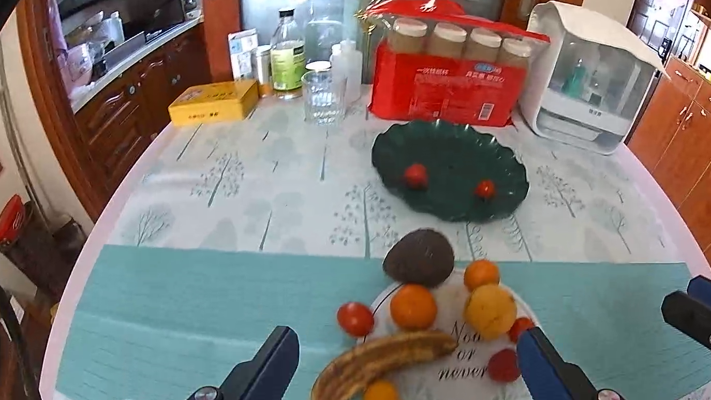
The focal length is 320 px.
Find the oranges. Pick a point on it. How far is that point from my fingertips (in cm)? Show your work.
Where the fingertips would meet: pixel (403, 329), depth ≈ 13.1 cm
Oranges: pixel (414, 307), depth ≈ 29.1 cm
Forward = object depth - fingertip depth = 29.1 - 13.1 = 16.0 cm
Right of the fingertips ≈ 1.0 cm
Down from the fingertips ≈ 2.1 cm
Distance = √(forward² + right² + down²) = √(16.0² + 1.0² + 2.1²) = 16.2 cm
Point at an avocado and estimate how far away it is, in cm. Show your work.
Location: (419, 257)
Opposite edges: (402, 284), (442, 234)
Apparent span = √((442 - 402)² + (284 - 234)²) = 64 px
True span ≈ 6.5 cm
Distance = focal length × true span / apparent span = 320 × 6.5 / 64 = 32.5 cm
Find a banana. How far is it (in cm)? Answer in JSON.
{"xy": [375, 362], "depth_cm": 25.5}
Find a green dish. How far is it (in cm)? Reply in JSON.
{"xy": [453, 138], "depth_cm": 52.5}
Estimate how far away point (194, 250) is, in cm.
33.4
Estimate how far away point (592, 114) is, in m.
0.53
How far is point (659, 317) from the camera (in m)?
0.35
